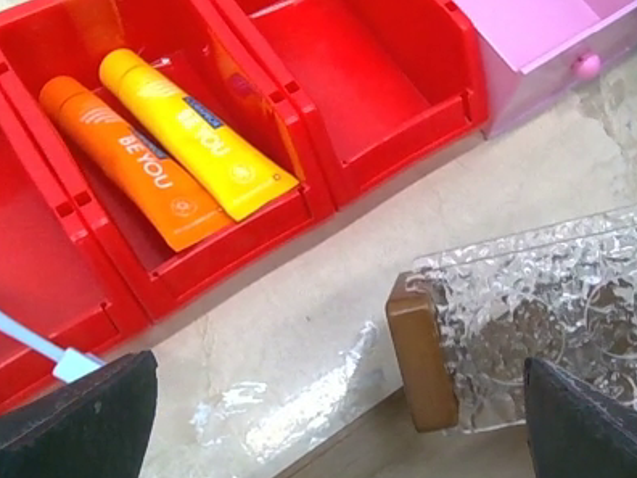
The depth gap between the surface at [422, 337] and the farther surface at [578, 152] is 17 cm.
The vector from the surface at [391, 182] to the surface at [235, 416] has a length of 18 cm.
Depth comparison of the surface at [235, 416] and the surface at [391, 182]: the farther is the surface at [391, 182].
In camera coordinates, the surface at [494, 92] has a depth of 39 cm.
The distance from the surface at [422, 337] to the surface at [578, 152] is 24 cm.
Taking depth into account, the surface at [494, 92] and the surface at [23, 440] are 36 cm apart.
